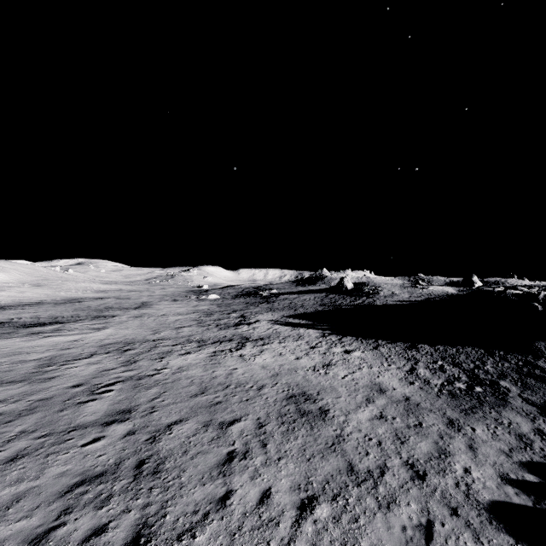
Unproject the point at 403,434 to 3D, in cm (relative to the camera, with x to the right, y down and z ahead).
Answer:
(531, 660, 1115)

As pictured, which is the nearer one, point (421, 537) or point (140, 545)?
point (140, 545)

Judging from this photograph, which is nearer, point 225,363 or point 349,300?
point 225,363

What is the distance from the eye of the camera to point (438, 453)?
999cm

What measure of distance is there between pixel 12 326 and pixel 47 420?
25.0 meters

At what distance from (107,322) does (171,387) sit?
22999 mm

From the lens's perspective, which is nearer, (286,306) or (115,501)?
(115,501)

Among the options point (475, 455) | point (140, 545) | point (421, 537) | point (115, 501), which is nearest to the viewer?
point (140, 545)

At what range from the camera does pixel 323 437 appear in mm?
10719

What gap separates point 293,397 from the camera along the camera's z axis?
46.5ft

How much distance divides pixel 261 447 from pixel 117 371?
452 inches

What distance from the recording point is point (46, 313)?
3759cm

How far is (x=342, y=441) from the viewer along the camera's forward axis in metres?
10.5

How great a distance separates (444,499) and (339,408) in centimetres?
568

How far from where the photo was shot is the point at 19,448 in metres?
9.24

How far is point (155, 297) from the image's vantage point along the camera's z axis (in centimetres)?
7200

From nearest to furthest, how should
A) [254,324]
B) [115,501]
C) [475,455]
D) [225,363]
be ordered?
1. [115,501]
2. [475,455]
3. [225,363]
4. [254,324]

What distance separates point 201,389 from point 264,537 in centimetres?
905

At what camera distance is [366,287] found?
6256 cm

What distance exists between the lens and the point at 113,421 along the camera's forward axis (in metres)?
11.2

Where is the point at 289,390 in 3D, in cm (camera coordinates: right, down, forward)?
(92, 651, 1514)

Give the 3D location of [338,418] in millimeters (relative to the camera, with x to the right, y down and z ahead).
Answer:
(2929, 6527, 12250)

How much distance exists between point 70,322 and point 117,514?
1270 inches
